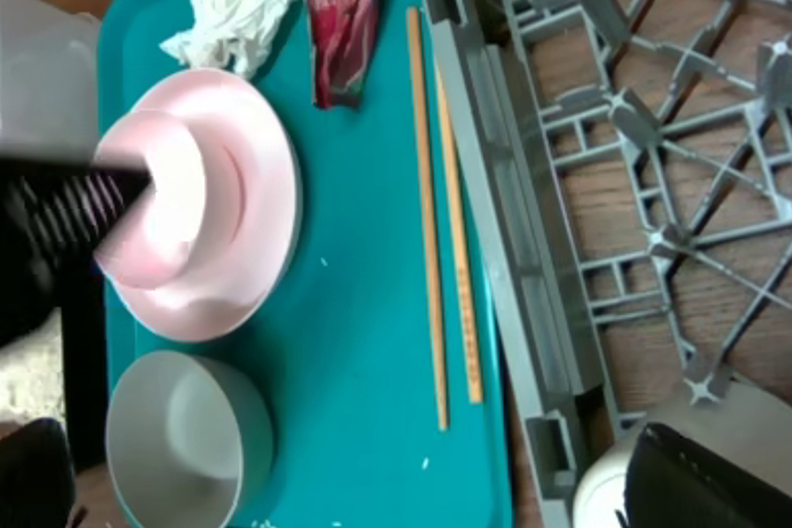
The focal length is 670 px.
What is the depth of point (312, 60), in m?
0.43
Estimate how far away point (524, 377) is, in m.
0.24
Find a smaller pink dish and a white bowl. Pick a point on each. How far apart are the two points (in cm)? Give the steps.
Smaller pink dish: at (177, 230), depth: about 42.1 cm
White bowl: at (191, 434), depth: about 46.2 cm
Difference across the image: about 14.4 cm
Depth difference = 46.2 - 42.1 = 4.1 cm
Straight-line distance = sqrt(difference across the image^2 + depth difference^2) = sqrt(14.4^2 + 4.1^2) = 15.0 cm
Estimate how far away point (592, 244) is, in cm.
32.7
